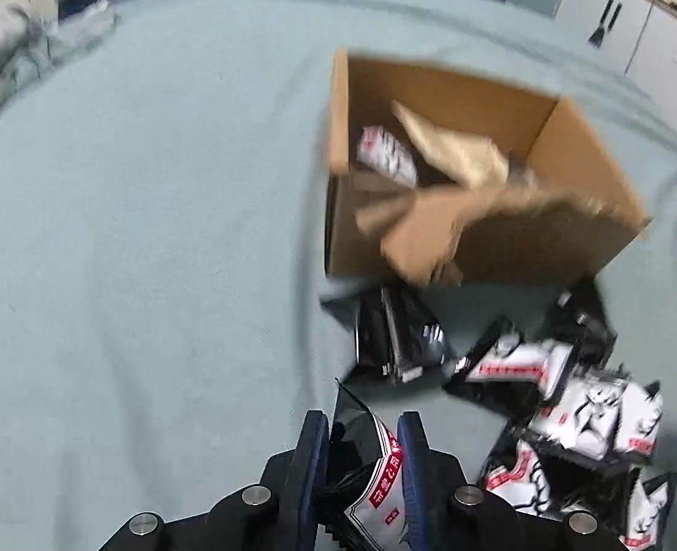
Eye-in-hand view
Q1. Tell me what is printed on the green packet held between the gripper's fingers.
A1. The held packet isn't green; it's black, white and red, with a line of characters on it.

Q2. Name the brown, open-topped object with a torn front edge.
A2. A cardboard box

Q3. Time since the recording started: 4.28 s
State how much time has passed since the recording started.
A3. 4.28 s

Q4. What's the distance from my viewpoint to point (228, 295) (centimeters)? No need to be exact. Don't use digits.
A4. Twenty centimetres

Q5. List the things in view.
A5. A cardboard box, several small black, white and red packets, a pale blue-green cloth, a bunched-up cloth, white cabinets and a black gripper.

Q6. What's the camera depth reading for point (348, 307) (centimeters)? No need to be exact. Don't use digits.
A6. Twenty centimetres

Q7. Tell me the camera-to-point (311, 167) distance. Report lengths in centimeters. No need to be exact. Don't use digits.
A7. Twenty-five centimetres

